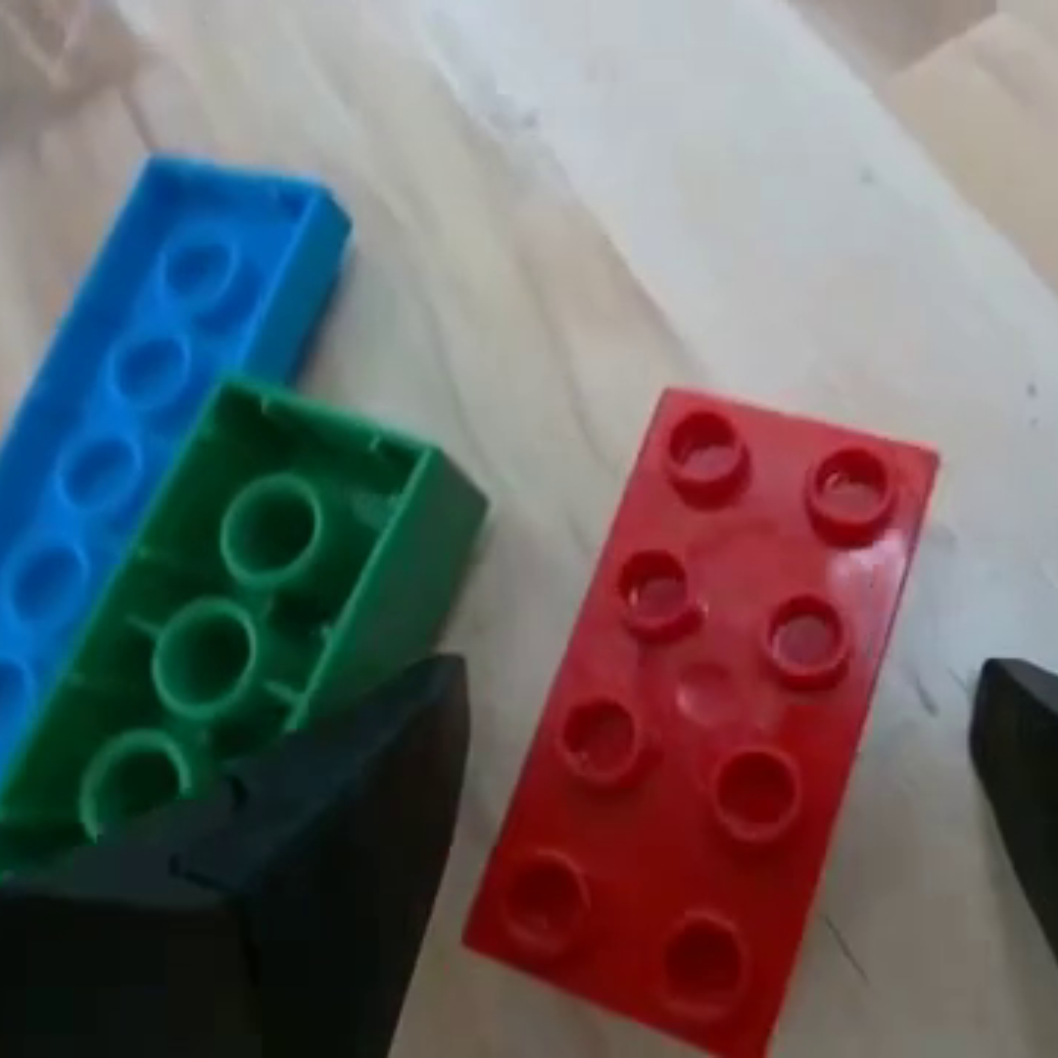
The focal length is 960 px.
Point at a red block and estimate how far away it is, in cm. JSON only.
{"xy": [712, 721], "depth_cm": 8.8}
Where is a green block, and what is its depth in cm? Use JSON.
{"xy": [230, 630], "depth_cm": 9.9}
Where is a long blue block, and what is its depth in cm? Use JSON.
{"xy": [95, 486], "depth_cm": 11.7}
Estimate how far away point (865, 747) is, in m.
0.103
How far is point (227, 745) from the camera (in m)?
0.096
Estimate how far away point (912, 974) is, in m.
0.096
